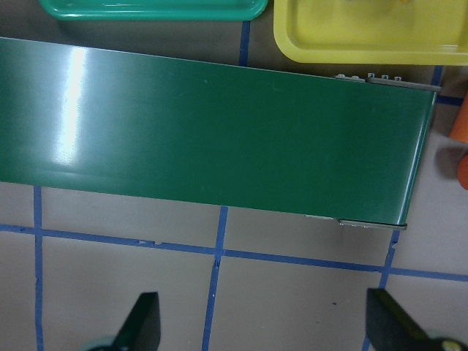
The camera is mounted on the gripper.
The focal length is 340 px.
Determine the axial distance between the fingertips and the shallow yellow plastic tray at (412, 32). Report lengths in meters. Only counting the approach direction, the shallow yellow plastic tray at (412, 32) is forward of the fingertip plane by 0.262 m.
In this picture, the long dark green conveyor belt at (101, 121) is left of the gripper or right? In the photo, the long dark green conveyor belt at (101, 121) is found to the left of the gripper.
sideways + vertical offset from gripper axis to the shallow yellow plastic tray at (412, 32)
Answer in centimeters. The sideways and vertical offset from the gripper's axis to the shallow yellow plastic tray at (412, 32) is 19.5 cm right and 19.8 cm up.
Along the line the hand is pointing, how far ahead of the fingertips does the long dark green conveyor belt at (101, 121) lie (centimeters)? The long dark green conveyor belt at (101, 121) lies ahead of the gripper tips, along the gripper axis, by 20.8 cm.
